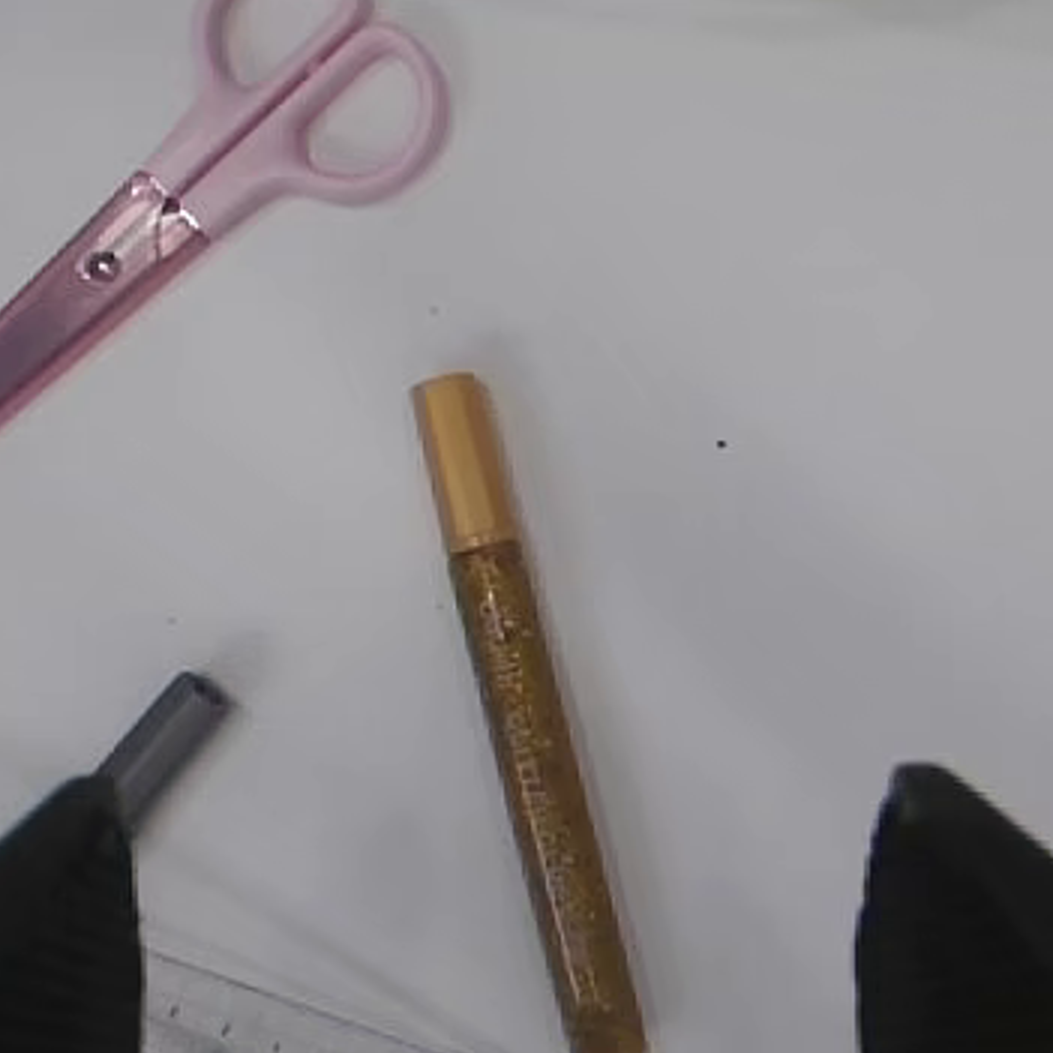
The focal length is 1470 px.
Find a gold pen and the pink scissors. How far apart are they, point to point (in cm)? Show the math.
Gold pen: pixel (535, 748), depth: about 26.2 cm
Pink scissors: pixel (235, 154), depth: about 27.8 cm
Offset in the image plane: about 12.3 cm
Depth offset = 27.8 - 26.2 = 1.6 cm
Straight-line distance = sqrt(offset in the image plane^2 + depth offset^2) = sqrt(12.3^2 + 1.6^2) = 12.4 cm
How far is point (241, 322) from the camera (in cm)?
28.2
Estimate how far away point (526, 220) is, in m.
0.28
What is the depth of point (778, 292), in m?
0.27
